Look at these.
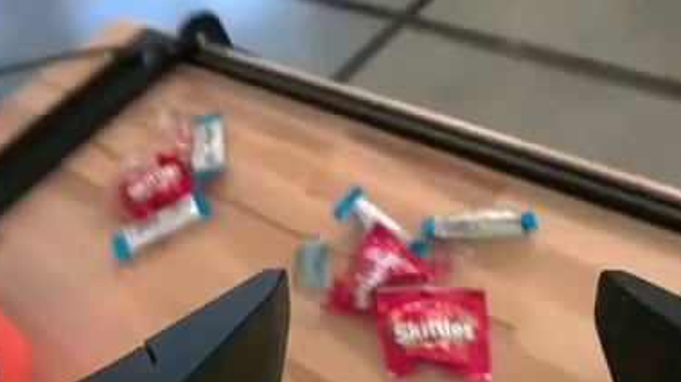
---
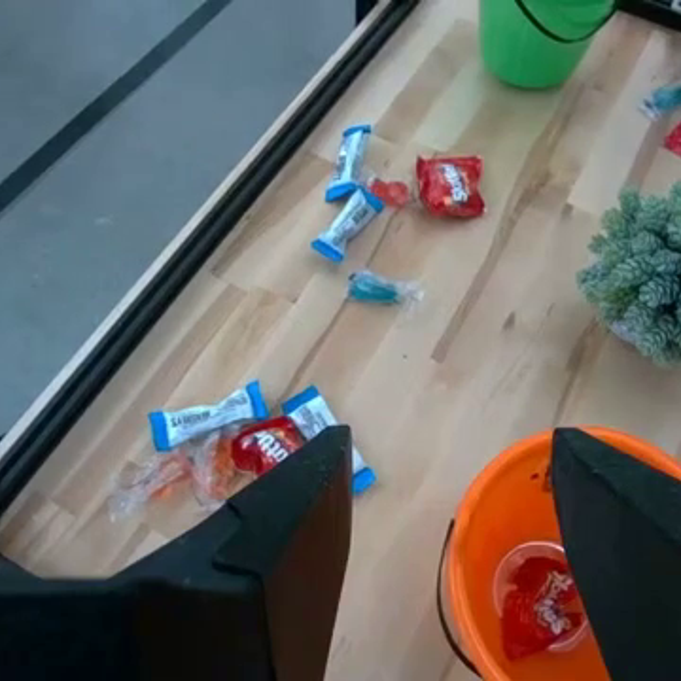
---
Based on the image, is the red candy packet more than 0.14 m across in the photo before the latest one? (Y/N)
N
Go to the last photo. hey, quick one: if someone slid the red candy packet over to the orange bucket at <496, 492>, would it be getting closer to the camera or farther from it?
closer
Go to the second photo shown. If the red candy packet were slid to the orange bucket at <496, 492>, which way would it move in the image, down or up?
down
